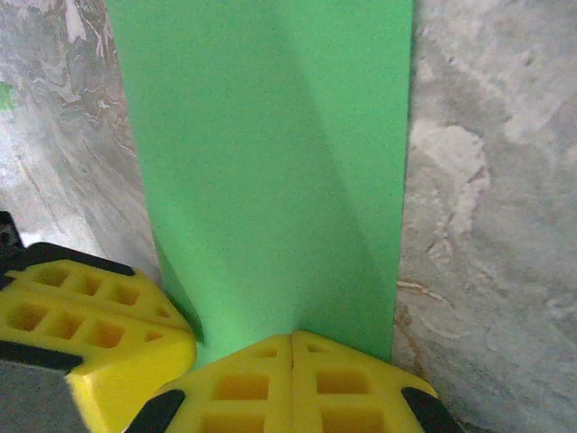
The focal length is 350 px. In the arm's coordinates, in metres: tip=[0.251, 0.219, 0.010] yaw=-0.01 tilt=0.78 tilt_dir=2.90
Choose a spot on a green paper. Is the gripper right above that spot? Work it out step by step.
Green paper: at (267, 105)
Where the gripper would land: (297, 347)
Error right in the picture ≈ -0.007 m
Error up in the picture ≈ 0.062 m
Picture right, in the arm's axes = (cos(yaw), sin(yaw)) = (cos(-0.01), sin(-0.01)) = (1.000, -0.010)
Picture up, in the arm's axes = (-sin(yaw), cos(yaw)) = (0.010, 1.000)
Move = error right · picture right + error up · picture up = -0.007 · (1.000, -0.010) + 0.062 · (0.010, 1.000) = (-0.006, 0.062) m
Target = tip + move = (0.251, 0.219) + (-0.006, 0.062) = (0.245, 0.281) m
Distance to move = √((-0.006)² + 0.062²) = 0.062 m
Lined up (within 0.02 m)? 0.062 ≥ 0.02, so no
